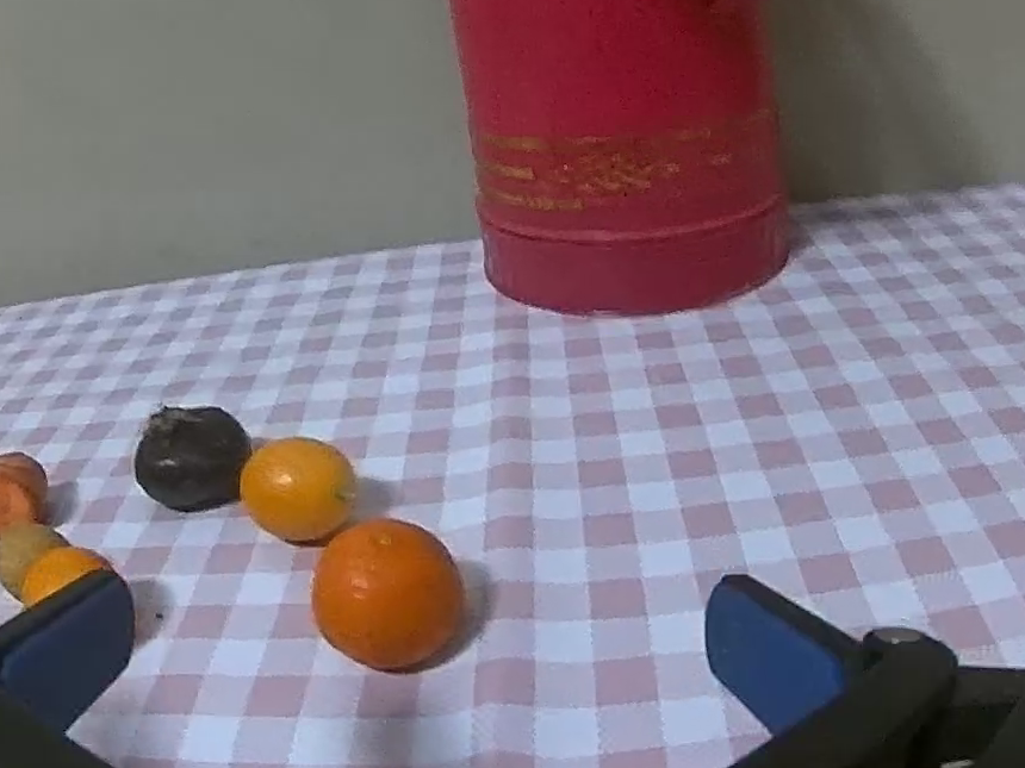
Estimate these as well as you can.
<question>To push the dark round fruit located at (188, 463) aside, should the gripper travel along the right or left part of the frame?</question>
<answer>left</answer>
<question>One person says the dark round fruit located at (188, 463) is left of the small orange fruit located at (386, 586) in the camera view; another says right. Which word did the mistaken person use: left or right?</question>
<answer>right</answer>
